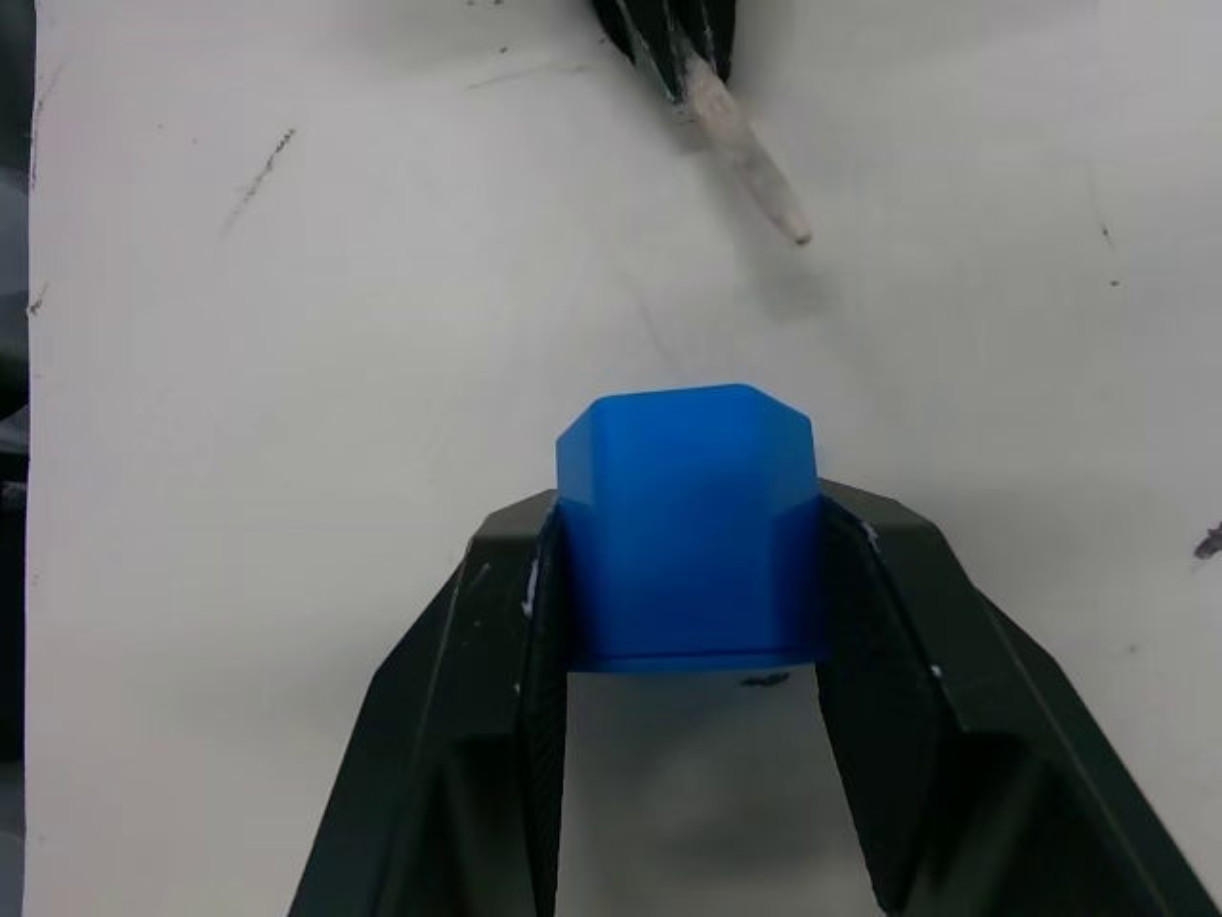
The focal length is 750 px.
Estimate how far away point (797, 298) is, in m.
0.11
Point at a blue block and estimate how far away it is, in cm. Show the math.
Pixel: (690, 488)
Edge pixels: (684, 390), (695, 666)
Size in the image = √((695 - 684)² + (666 - 390)²) = 276 px
Actual size ≈ 2.9 cm
Depth = focal length × actual size / size in the image = 750 × 2.9 / 276 = 7.9 cm
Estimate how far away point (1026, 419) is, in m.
0.10
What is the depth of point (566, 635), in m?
0.08
